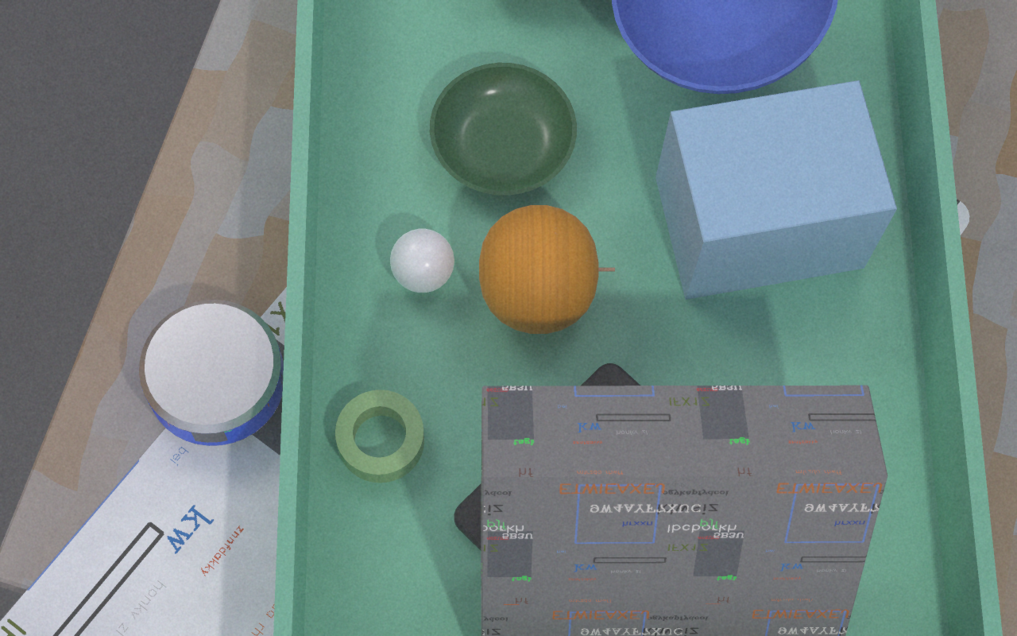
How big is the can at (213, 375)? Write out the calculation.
Physical size ≈ 8.8 cm
Endpoints: (189, 303), (235, 441)
Size in pixels = √((235 − 189)² + (441 − 303)²) = 145 px
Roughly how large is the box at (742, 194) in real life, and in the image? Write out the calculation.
Physical size ≈ 14.4 cm
Endpoints: (663, 208), (884, 169)
Size in pixels = √((884 − 663)² + (208 − 169)²) = 224 px
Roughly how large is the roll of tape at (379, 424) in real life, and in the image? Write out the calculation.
Physical size ≈ 5.6 cm
Endpoints: (379, 389), (379, 482)
Size in pixels = 482 − 389 = 93 px
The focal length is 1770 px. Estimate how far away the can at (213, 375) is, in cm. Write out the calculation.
Depth = focal length × physical size / size in pixels = 1770 × 8.8 / 145 = 107.4 cm
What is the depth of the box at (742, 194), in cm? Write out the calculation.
Depth = focal length × physical size / size in pixels = 1770 × 14.4 / 224 = 113.8 cm
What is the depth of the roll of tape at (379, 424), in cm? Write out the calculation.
Depth = focal length × physical size / size in pixels = 1770 × 5.6 / 93 = 106.6 cm
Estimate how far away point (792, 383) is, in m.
1.098
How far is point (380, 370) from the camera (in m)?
1.096
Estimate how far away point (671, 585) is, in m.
0.964
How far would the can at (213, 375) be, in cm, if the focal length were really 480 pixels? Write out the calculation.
Depth = focal length × physical size / size in pixels = 480 × 8.8 / 145 = 29.1 cm
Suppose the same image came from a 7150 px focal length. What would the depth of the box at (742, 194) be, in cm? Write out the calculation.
Depth = focal length × physical size / size in pixels = 7150 × 14.4 / 224 = 459.6 cm
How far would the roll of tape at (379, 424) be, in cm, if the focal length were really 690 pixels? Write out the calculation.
Depth = focal length × physical size / size in pixels = 690 × 5.6 / 93 = 41.5 cm
